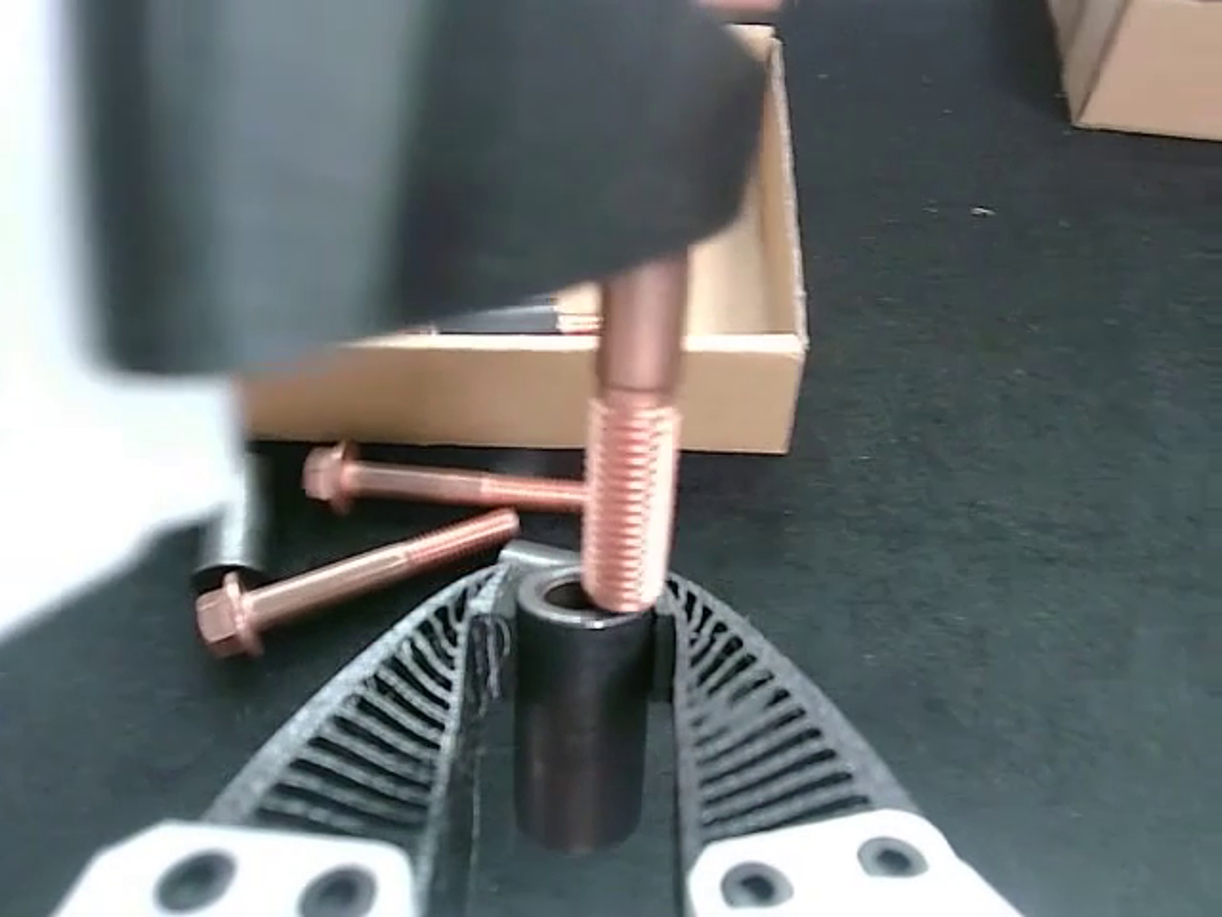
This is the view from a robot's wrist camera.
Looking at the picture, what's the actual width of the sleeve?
0.019m
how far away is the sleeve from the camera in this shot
0.120m
